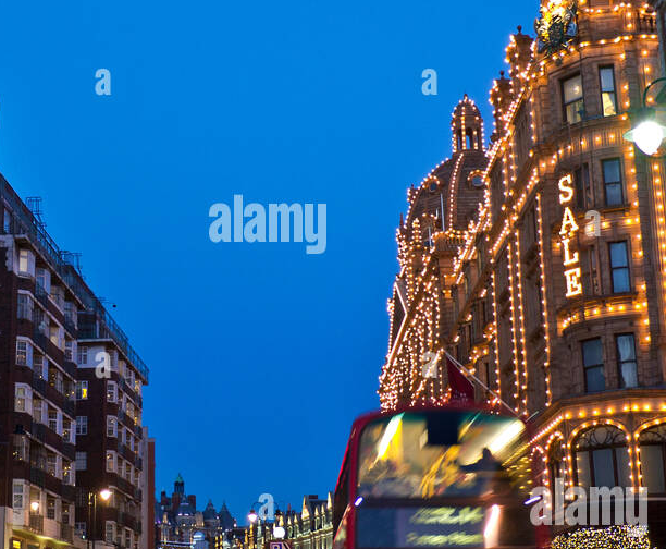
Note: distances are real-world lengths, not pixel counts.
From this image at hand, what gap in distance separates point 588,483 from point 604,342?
525cm

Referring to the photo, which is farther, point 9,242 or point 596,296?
point 9,242

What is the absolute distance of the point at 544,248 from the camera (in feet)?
173

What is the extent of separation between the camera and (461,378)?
66419 mm

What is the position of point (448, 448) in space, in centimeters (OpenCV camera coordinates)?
(154, 232, 1726)

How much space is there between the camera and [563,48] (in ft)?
171

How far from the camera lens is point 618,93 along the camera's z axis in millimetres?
50639

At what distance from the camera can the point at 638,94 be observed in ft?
163

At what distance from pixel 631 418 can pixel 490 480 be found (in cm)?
3147

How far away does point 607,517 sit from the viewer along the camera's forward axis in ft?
154

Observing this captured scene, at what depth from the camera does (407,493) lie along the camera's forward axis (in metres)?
17.1

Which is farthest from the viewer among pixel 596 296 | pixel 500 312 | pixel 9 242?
pixel 9 242

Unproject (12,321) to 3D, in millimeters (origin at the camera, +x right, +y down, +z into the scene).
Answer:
(-19637, 2905, 77784)

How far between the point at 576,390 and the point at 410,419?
3294cm

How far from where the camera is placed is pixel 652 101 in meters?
42.5

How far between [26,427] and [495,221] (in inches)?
1247

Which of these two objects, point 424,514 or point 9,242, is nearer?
point 424,514

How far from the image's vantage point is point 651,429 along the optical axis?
47.3 meters

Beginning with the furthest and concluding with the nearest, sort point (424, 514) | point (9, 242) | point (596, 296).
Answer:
point (9, 242) → point (596, 296) → point (424, 514)

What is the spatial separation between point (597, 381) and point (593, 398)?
1.04 m

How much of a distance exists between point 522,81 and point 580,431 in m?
16.6

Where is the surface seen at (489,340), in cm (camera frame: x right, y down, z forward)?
(851, 360, 7071)
